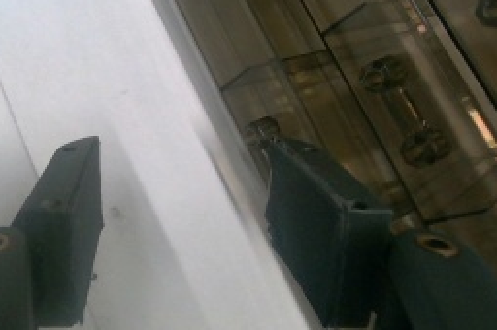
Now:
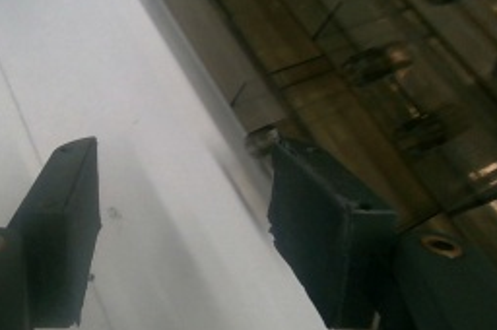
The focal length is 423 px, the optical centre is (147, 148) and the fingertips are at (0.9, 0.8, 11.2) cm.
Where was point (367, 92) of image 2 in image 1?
[383, 99]
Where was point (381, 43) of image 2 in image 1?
[401, 51]
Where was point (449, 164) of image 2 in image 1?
[449, 177]
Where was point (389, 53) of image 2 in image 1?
[407, 62]
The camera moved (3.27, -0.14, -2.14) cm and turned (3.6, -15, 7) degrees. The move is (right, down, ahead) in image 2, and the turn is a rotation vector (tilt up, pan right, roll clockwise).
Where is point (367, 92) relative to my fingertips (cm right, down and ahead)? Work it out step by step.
In image 1: (383, 99)
Lens distortion: small
Corrected for the turn = (383, 99) rotated by (-3.6, 15, -7) degrees = (546, 77)
Parallax in x = 546 - 367 = 179 px
Pixels from centre = 546 - 147 = 399 px
Depth = (focal length × move right - pixels from centre × move ahead) / parallax = (423 × 3.27 - 399 × (-2.14)) / 179 = (1383.21 - (-853.86)) / 179 = 2237.07 / 179 = 12.5 cm
Right of the camera = (x - centre x) × depth / focal length = (367 - 147) × 12.5 / 423 = 6.5 cm
Down from the camera = (y - centre y) × depth / focal length = (92 - 148) × 12.5 / 423 = -1.7 cm
Offset = (right, down, depth) - fingertips = (6.5, -1.7, 12.5) - (0.9, 0.8, 11.2) = (5.6, -2.5, 1.3) cm
If I closed now, would that point be between the fingertips? no
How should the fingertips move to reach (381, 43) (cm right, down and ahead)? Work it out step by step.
In image 1: (401, 51)
Lens distortion: small
Corrected for the turn = (401, 51) rotated by (-3.6, 15, -7) degrees = (561, 16)
Parallax in x = 561 - 381 = 180 px
Pixels from centre = 561 - 147 = 414 px
Depth = (focal length × move right - pixels from centre × move ahead) / parallax = (423 × 3.27 - 414 × (-2.14)) / 180 = (1383.21 - (-885.96)) / 180 = 2269.17 / 180 = 12.6 cm
Right of the camera = (x - centre x) × depth / focal length = (381 - 147) × 12.6 / 423 = 7.0 cm
Down from the camera = (y - centre y) × depth / focal length = (43 - 148) × 12.6 / 423 = -3.1 cm
Offset = (right, down, depth) - fingertips = (7.0, -3.1, 12.6) - (0.9, 0.8, 11.2) = (6.1, -3.9, 1.4) cm
If I closed now, would that point be between the fingertips? no
